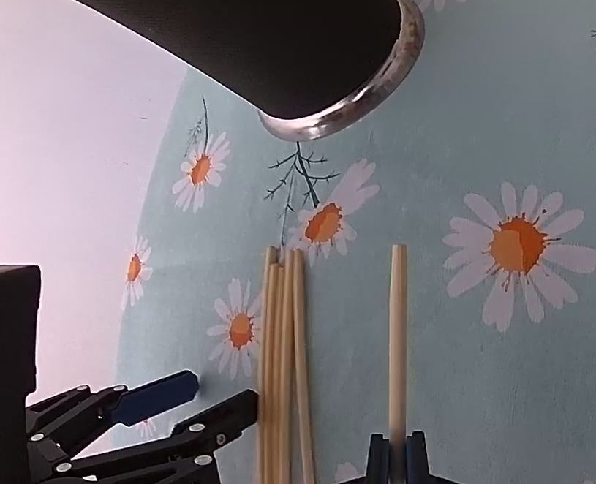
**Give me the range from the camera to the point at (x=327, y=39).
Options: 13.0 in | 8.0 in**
8.0 in

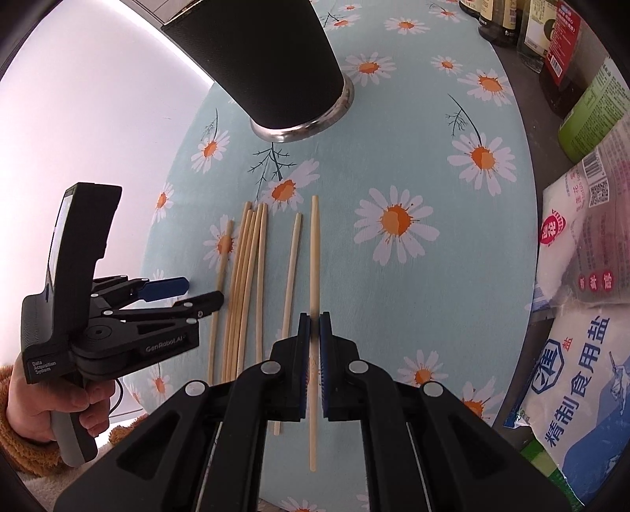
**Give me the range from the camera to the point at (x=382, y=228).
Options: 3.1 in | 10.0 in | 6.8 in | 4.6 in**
6.8 in

